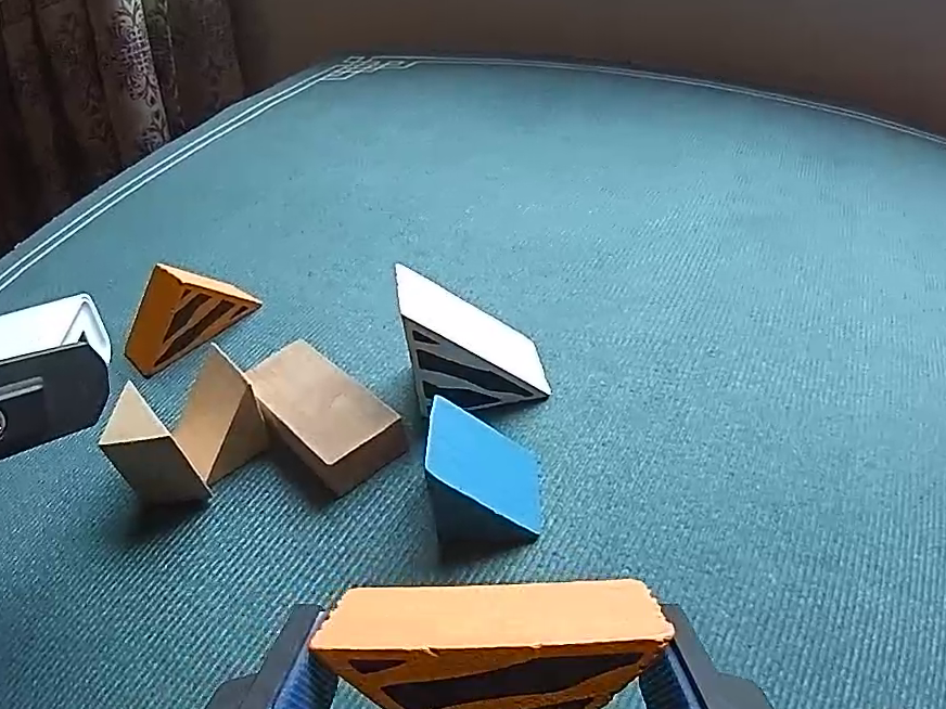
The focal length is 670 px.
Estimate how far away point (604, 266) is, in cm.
27.3
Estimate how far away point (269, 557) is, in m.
0.180
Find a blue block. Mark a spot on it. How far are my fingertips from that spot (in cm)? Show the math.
Where the fingertips would meet: pixel (499, 627), depth ≈ 12.9 cm
Blue block: pixel (480, 476), depth ≈ 17.5 cm
Forward = object depth - fingertip depth = 17.5 - 12.9 = 4.6 cm
Right of the fingertips ≈ -0.5 cm
Down from the fingertips ≈ -2.8 cm
Straight-line distance = sqrt(forward^2 + right^2 + down^2) = sqrt(4.6^2 + (-0.5)^2 + (-2.8)^2) = 5.4 cm
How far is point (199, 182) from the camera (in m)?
0.382
